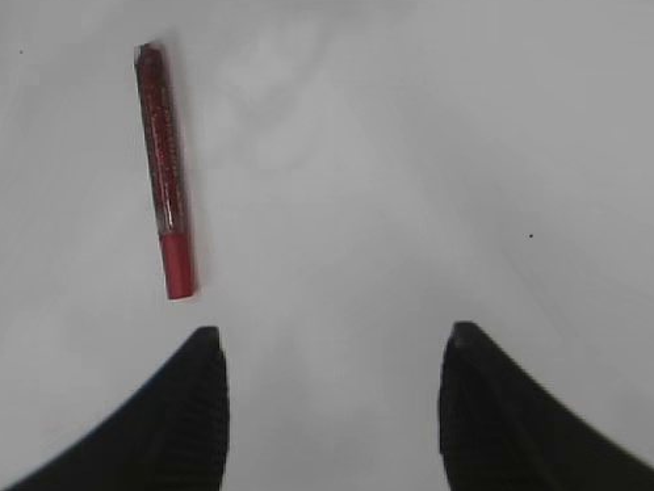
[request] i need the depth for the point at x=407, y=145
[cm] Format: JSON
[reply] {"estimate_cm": 30.6}
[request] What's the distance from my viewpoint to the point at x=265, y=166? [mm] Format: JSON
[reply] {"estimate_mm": 322}
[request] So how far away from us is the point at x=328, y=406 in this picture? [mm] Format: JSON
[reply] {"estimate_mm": 321}
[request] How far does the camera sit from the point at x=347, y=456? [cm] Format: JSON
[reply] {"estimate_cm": 32.0}
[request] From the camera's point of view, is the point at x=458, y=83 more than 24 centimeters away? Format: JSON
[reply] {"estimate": true}
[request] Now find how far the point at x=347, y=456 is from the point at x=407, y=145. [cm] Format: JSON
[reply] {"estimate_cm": 15.4}
